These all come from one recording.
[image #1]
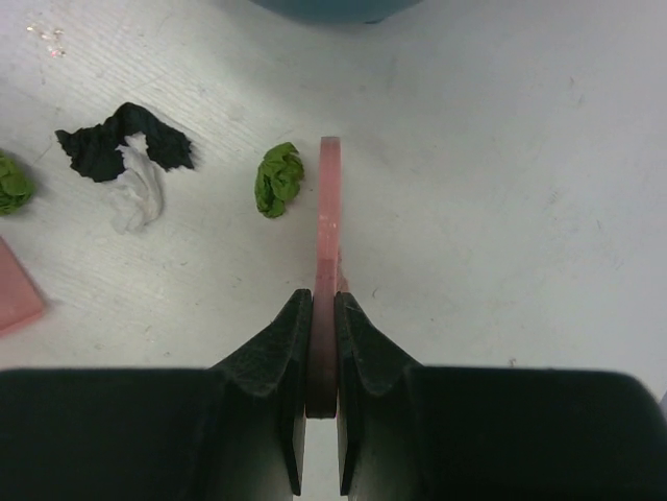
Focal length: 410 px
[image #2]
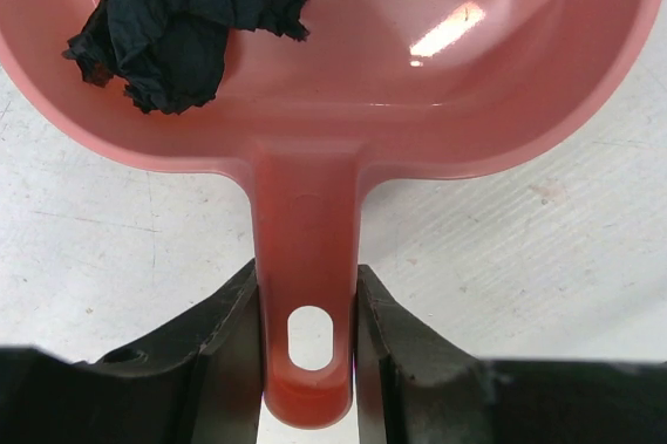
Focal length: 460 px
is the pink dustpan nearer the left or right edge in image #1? left
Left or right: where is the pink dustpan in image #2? right
